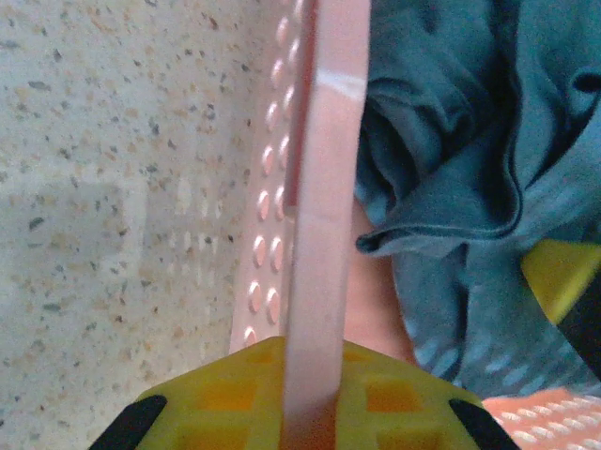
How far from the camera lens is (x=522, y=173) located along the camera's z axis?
0.434 feet

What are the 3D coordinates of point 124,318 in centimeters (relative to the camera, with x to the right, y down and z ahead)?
(-5.7, 3.0, 11.8)

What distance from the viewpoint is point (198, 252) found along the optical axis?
0.130 metres

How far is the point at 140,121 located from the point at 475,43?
0.134 metres

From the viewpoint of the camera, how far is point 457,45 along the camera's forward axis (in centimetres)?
14.7

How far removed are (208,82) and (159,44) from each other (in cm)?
2.0

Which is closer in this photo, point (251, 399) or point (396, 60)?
point (251, 399)

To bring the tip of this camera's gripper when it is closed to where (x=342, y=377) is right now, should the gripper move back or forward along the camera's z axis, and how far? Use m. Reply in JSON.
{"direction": "back", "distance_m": 0.024}

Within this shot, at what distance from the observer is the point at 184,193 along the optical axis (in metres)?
0.127

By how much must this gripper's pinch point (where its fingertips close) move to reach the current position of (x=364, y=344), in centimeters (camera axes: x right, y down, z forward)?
(2.9, 2.2, 7.8)

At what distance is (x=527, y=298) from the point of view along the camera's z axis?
16.1cm

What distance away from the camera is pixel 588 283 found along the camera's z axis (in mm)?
135

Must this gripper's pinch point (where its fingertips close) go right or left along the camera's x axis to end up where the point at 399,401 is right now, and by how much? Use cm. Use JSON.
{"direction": "right", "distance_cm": 1.8}

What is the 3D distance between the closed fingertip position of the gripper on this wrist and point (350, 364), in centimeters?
2.1

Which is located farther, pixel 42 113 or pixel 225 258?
pixel 225 258

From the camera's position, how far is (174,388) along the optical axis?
0.066 metres

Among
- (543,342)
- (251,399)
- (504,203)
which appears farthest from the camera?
(543,342)

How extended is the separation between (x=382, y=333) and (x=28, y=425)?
13.6cm

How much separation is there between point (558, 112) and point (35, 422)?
0.204 m

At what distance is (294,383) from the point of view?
0.061 m

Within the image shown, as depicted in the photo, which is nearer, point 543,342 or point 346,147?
point 346,147

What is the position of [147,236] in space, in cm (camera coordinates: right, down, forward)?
(-5.1, 0.4, 12.1)

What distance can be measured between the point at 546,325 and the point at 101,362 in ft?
0.586

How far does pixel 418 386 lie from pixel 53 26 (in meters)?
0.136

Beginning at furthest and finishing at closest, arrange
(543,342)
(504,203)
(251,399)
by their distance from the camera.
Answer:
(543,342)
(504,203)
(251,399)

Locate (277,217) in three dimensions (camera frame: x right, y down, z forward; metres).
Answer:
(-0.007, -0.002, 0.117)

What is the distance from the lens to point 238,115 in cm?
13.8
